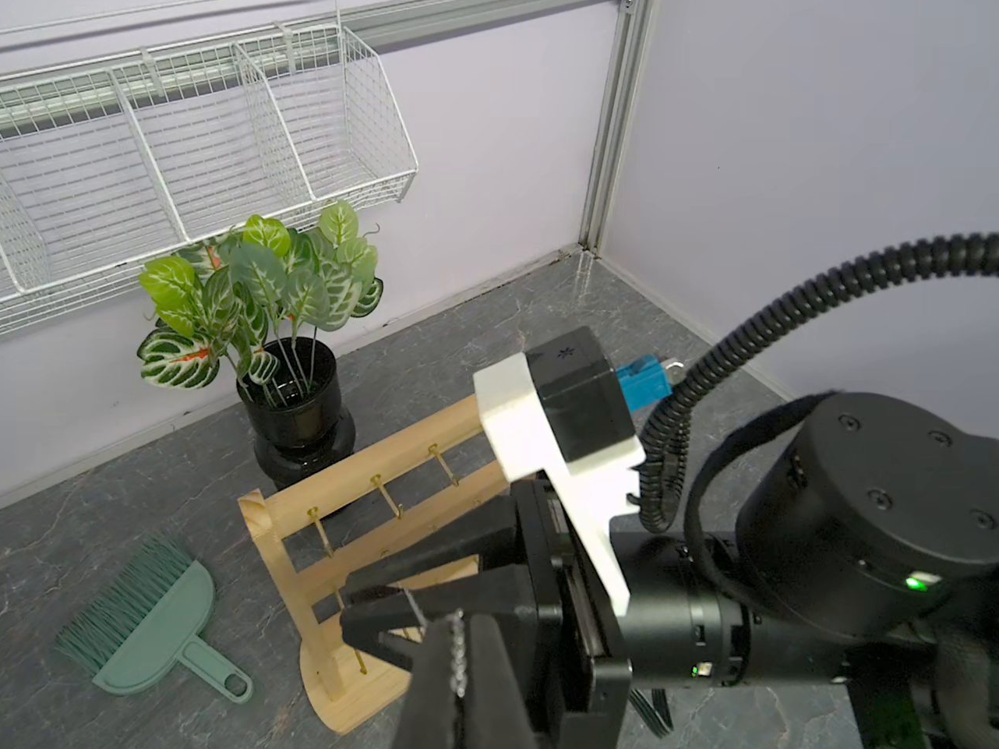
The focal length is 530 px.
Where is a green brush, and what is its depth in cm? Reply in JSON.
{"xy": [136, 627], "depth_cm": 50.7}
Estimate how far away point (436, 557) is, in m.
0.220
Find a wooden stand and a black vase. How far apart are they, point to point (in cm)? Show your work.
Wooden stand: pixel (354, 699), depth ≈ 46.2 cm
Black vase: pixel (302, 432), depth ≈ 49.0 cm
Offset in the image plane ≈ 22.2 cm
Depth offset = 49.0 − 46.2 = 2.8 cm
Straight-line distance = √(offset in the image plane² + depth offset²) = √(22.2² + 2.8²) = 22.4 cm
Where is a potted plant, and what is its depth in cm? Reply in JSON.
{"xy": [266, 280], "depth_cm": 45.9}
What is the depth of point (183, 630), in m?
0.503
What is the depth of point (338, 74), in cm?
57.9
